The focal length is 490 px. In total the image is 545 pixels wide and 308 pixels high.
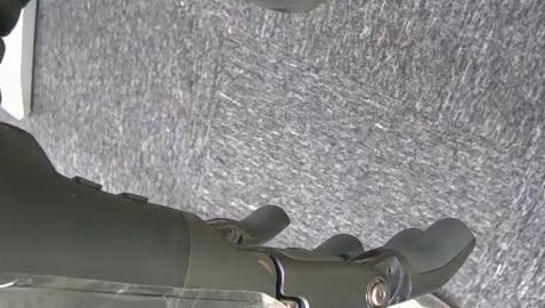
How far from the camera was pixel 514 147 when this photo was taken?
1.910 ft

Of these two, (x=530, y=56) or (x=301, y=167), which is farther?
(x=301, y=167)

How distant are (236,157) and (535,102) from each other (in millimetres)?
487

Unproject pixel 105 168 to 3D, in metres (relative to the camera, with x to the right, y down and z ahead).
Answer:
(-0.338, 0.027, 1.068)

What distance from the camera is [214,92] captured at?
83.7 centimetres

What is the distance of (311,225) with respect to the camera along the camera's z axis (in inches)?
31.85

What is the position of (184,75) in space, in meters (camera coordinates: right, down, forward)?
(-0.148, -0.136, 0.864)

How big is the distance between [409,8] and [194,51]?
0.382 meters

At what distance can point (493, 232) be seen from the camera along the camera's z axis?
2.083 ft

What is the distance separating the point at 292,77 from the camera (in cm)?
73.9

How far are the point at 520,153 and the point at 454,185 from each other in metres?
0.100

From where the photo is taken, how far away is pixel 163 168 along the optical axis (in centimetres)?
96.9

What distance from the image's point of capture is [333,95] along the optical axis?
27.87 inches

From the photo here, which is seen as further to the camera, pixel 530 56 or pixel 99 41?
pixel 99 41

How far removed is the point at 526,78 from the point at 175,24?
1.843 ft

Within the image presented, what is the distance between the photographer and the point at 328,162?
0.751 meters

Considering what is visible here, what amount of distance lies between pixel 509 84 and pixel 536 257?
0.760 feet

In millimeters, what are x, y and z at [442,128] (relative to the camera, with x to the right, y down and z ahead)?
(227, -34, 629)

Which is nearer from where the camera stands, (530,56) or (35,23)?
(530,56)

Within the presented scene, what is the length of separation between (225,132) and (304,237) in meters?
0.221

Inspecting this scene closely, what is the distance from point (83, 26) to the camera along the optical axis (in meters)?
0.973
